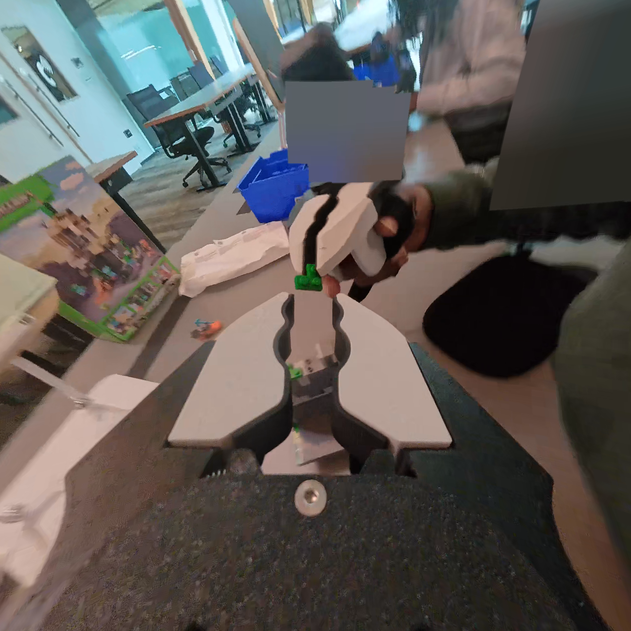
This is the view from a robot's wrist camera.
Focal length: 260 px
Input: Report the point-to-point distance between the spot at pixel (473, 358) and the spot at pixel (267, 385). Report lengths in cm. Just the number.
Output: 29
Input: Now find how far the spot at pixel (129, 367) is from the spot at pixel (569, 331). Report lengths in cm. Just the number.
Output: 59
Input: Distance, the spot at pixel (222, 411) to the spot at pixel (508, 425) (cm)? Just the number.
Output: 29
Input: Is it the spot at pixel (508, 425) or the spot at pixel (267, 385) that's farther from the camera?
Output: spot at pixel (508, 425)
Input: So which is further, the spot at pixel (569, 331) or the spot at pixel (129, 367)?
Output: spot at pixel (129, 367)
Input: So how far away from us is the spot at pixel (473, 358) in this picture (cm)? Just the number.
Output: 29
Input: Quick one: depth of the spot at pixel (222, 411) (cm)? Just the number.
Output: 7
